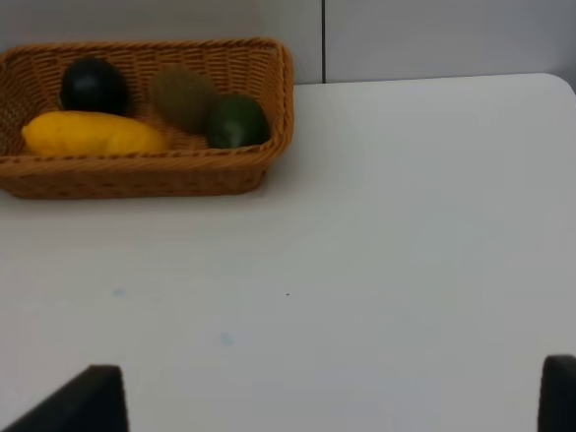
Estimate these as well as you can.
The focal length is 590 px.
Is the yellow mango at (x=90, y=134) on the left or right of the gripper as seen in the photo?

Going by the photo, left.

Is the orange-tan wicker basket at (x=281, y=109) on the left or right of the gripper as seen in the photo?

Going by the photo, left.

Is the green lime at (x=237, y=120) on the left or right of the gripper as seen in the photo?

Going by the photo, left.

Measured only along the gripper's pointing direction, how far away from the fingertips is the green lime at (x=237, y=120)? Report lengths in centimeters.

40.0 cm forward.

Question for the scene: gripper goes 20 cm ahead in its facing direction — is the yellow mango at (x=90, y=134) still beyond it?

Yes

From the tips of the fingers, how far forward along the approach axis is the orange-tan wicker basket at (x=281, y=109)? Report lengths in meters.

Roughly 0.401 m ahead of the tips.

